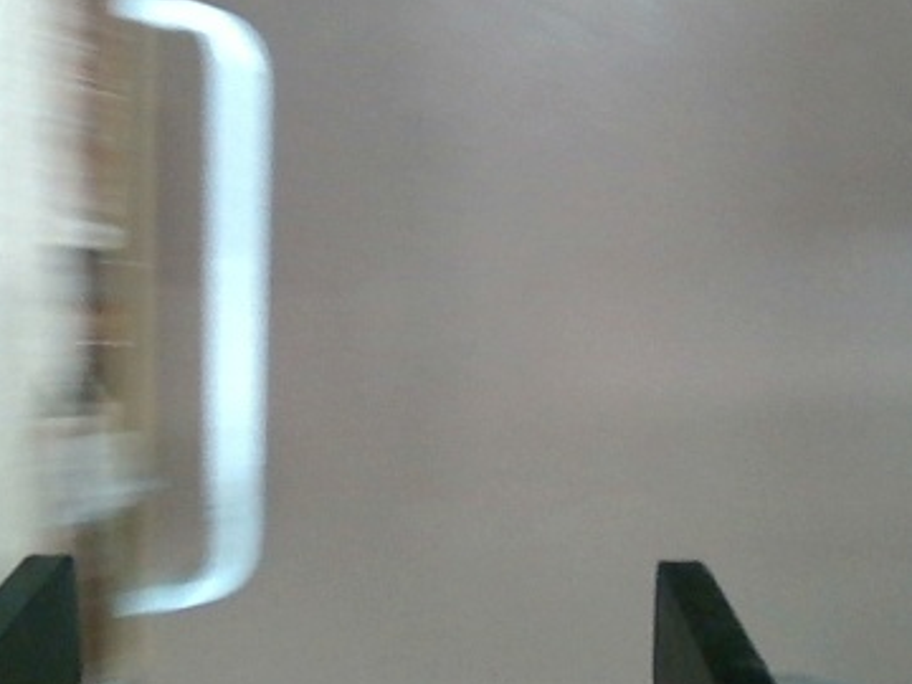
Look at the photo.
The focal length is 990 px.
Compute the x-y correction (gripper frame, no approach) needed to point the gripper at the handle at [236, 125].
6.9cm left, 8.9cm up
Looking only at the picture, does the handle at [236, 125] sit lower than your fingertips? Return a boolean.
false
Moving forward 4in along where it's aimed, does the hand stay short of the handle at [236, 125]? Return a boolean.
true
